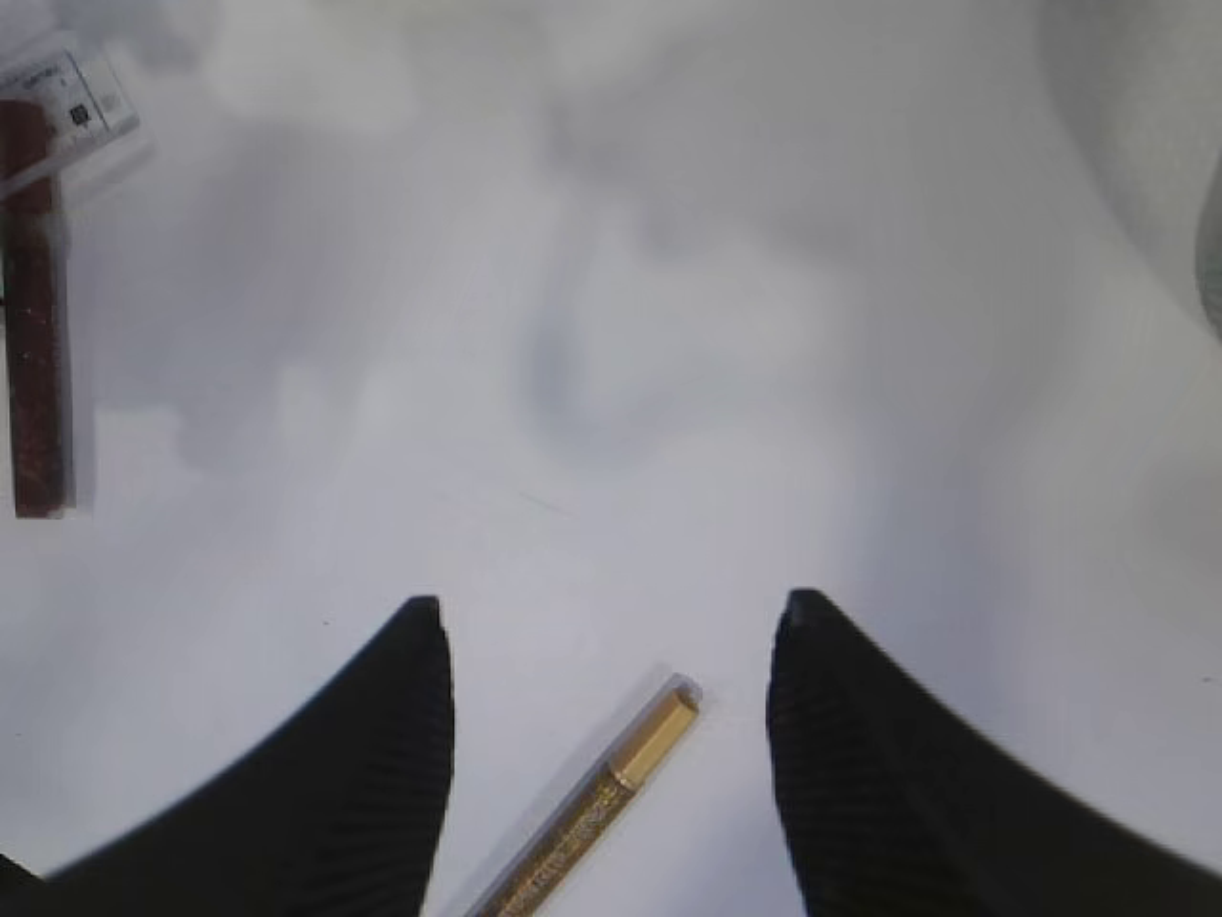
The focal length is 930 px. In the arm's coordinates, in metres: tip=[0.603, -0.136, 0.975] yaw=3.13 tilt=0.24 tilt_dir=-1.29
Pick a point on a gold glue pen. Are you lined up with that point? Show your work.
Gold glue pen: pixel (596, 803)
Spot straight below the gripper: (635, 393)
Error right in the picture ≈ -0.012 m
Error up in the picture ≈ -0.130 m
Picture right, in the arm's axes = (cos(yaw), sin(yaw)) = (cos(3.13), sin(3.13)) = (-1.000, 0.012)
Picture up, in the arm's axes = (-sin(yaw), cos(yaw)) = (-0.012, -1.000)
Move = error right × picture right + error up × picture up = -0.012 × (-1.000, 0.012) + (-0.130) × (-0.012, -1.000) = (0.014, 0.130) m
Goal = tip + move = (0.603, -0.136) + (0.014, 0.130) = (0.617, -0.006) m
Length of the move = √(0.014² + 0.130²) = 0.131 m
Lined up (within 0.02 m)? 0.131 ≥ 0.02, so no
